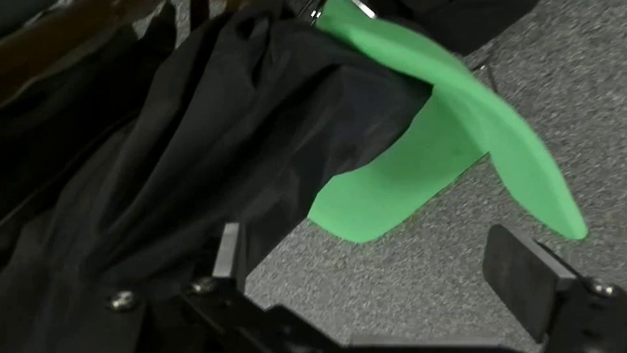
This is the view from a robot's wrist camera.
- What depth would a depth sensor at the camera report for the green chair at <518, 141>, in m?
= 0.61
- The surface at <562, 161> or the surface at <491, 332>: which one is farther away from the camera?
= surface at <491, 332>
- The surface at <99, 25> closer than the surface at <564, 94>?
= Yep.
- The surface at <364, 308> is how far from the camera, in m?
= 2.13
